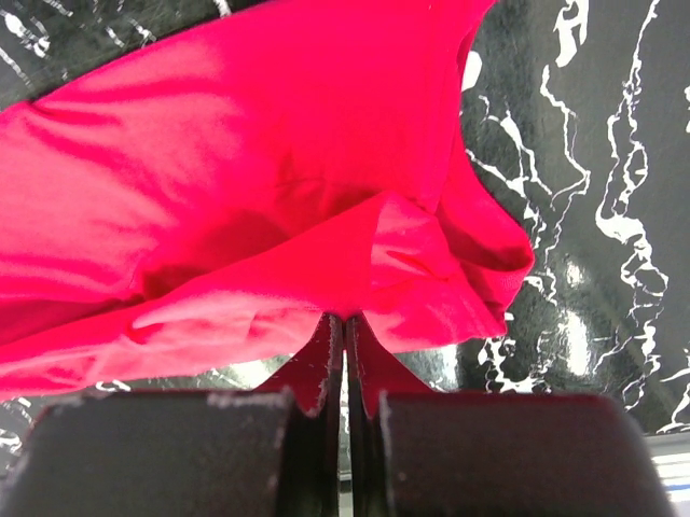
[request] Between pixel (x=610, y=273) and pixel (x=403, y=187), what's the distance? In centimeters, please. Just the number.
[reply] 14.9
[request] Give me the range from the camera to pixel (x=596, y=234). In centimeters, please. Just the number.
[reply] 24.4
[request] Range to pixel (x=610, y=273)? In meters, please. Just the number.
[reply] 0.260
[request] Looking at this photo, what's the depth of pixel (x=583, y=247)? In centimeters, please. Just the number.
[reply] 25.0
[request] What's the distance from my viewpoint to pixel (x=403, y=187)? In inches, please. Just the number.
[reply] 8.5
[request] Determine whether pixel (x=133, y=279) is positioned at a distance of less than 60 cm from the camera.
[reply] Yep
